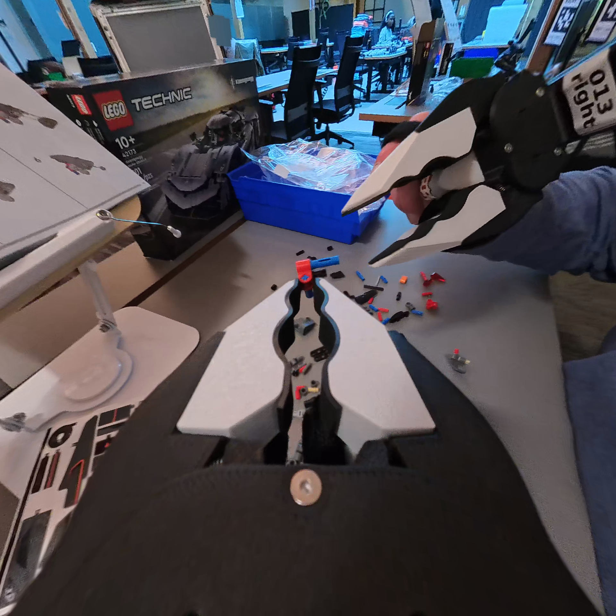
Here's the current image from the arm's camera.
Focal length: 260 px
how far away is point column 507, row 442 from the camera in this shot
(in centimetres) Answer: 26
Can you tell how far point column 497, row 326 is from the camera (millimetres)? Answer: 355
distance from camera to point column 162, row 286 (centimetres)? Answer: 45
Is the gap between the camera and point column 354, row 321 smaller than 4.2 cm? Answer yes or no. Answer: No.
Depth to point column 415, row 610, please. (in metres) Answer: 0.04
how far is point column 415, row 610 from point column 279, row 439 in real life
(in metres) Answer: 0.25
